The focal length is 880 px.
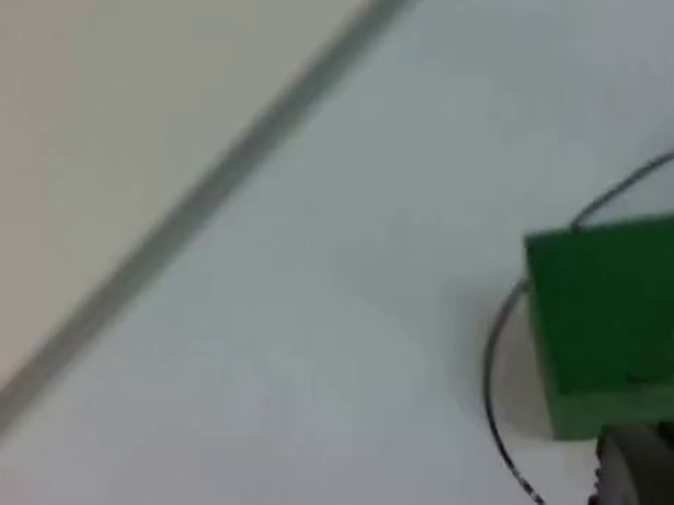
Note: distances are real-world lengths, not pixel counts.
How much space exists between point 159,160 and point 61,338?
0.273 feet

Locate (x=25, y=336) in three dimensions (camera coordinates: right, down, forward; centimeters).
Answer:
(-12.2, 3.3, 34.5)

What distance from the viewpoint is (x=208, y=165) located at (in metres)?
0.361

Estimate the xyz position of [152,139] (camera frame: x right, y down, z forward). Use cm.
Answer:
(-7.9, -4.8, 37.4)

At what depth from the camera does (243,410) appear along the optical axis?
31.4cm

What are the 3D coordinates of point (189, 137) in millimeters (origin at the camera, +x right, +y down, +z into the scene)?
(-62, -48, 370)

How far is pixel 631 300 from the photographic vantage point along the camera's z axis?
247 mm

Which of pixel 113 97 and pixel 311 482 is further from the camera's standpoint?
pixel 113 97

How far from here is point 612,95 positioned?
13.25 inches

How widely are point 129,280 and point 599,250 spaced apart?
18.1 cm

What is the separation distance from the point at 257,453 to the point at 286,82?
0.155 m

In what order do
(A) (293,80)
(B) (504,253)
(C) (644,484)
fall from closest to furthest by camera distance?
(C) (644,484) → (B) (504,253) → (A) (293,80)

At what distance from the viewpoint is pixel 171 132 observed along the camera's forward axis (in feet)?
1.224

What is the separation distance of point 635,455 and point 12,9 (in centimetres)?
39.8

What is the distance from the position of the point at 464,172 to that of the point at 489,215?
21 millimetres

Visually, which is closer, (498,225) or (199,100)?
(498,225)

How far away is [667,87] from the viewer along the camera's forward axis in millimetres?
333

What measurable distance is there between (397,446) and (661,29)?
18.8cm

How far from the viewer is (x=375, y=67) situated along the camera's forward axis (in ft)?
1.198

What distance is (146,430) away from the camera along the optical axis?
0.319 metres

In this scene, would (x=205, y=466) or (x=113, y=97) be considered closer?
(x=205, y=466)

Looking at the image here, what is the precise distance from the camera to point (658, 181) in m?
0.318

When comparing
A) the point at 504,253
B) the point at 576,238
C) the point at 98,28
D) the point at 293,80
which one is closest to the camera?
the point at 576,238
